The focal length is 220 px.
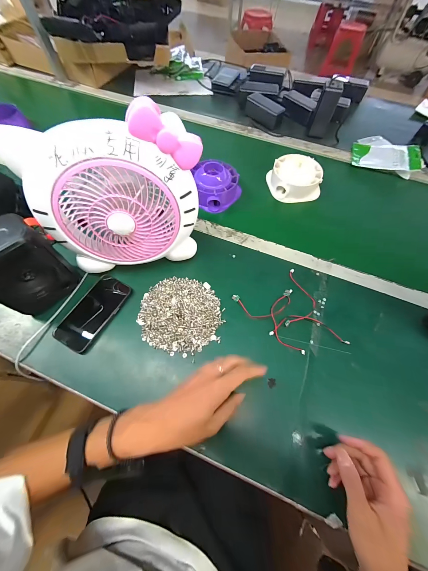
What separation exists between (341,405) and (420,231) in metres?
0.504

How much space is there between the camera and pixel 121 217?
346 mm

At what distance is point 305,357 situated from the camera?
398 mm

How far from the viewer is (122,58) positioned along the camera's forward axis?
0.697 m

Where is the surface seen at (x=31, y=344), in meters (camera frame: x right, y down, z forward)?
(-0.331, 0.106, 0.396)

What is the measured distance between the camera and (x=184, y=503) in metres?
0.370

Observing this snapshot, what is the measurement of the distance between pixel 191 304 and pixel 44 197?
0.915ft

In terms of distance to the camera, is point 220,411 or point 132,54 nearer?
point 220,411

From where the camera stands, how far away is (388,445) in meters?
0.349

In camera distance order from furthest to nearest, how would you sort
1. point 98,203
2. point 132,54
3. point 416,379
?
point 132,54 > point 416,379 > point 98,203

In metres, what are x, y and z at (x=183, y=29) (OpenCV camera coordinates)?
(-0.234, -1.945, 1.665)

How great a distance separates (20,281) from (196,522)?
0.493 metres

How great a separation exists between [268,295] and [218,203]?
27.5 centimetres

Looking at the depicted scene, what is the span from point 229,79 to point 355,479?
110.3 cm

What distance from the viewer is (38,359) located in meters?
0.394

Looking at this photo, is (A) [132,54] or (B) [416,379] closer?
(B) [416,379]

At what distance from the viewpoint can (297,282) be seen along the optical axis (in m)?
0.465

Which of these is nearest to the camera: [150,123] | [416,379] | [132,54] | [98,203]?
[150,123]

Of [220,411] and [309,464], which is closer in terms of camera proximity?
[220,411]

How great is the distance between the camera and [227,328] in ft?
1.372

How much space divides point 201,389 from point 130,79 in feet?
3.572

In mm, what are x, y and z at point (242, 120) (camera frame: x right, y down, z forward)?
(101, -574, 762)

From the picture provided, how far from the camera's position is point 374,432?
35.6 centimetres
